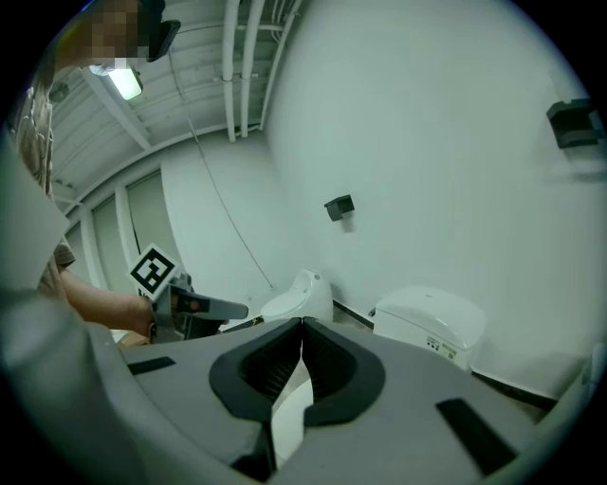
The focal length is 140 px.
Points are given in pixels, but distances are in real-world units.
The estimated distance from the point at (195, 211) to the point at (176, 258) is 0.7 meters.
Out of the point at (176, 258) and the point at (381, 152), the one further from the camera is the point at (176, 258).
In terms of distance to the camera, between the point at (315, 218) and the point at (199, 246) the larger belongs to the point at (199, 246).
